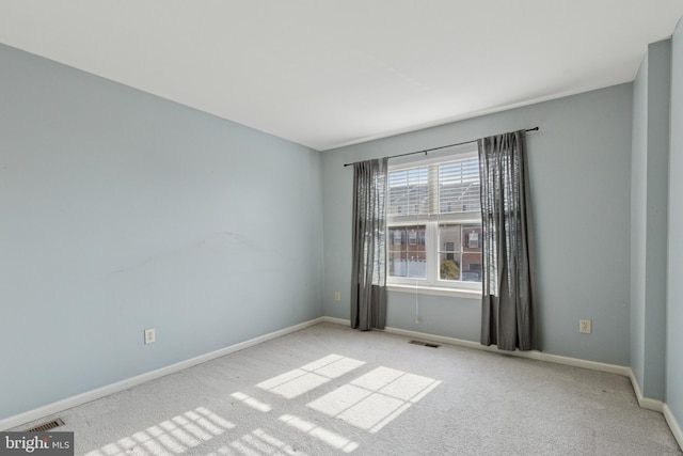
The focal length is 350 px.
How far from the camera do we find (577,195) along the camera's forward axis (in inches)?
115

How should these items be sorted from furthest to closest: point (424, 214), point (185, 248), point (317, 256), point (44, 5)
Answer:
point (317, 256) > point (424, 214) > point (185, 248) > point (44, 5)

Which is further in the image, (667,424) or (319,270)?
(319,270)

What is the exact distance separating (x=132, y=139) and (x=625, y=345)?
4.22 metres

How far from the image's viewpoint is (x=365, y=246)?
414cm

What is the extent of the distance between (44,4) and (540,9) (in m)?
2.58

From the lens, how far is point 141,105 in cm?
280

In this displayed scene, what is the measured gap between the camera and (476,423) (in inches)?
83.0

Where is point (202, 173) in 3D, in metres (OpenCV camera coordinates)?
(-1.30, -0.51, 3.24)

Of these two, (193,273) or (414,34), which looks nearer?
(414,34)

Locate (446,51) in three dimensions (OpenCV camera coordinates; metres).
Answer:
(0.69, -1.15, 2.27)

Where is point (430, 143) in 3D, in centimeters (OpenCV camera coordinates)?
(96, -91, 376)

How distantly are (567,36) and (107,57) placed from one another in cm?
292

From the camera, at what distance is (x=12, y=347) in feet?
6.95

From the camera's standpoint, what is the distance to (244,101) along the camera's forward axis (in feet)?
10.0

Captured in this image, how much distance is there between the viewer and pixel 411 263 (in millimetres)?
3953

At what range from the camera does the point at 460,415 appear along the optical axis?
2.20 m

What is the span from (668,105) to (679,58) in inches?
11.2

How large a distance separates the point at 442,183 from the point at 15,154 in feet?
11.4

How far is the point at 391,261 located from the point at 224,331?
1978 millimetres

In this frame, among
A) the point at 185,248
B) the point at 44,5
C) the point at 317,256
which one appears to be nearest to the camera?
the point at 44,5

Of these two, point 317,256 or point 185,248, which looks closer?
point 185,248

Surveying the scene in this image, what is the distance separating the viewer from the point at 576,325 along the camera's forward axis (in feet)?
9.61
